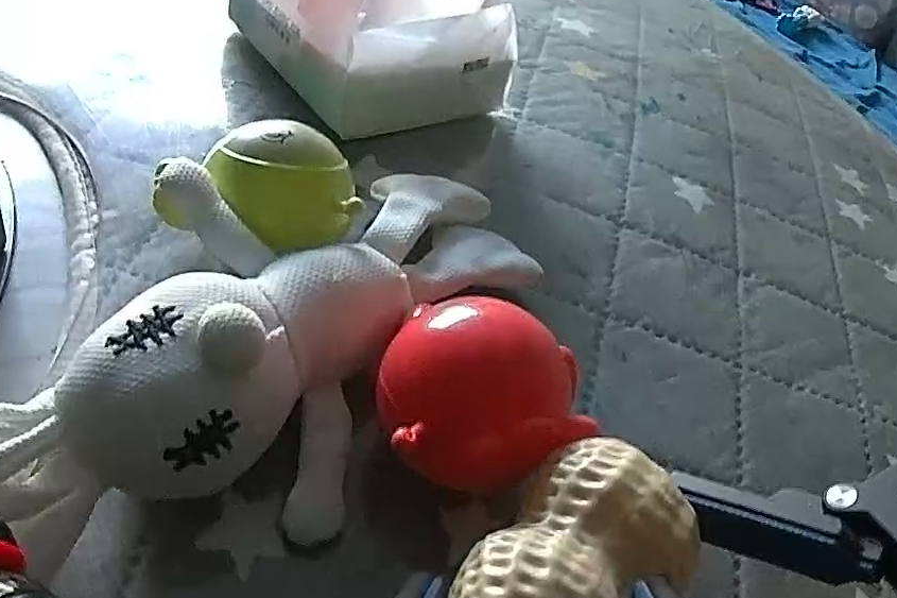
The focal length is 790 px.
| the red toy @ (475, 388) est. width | 5 centimetres. |
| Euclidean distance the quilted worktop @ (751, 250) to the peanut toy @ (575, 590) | 22 centimetres. |
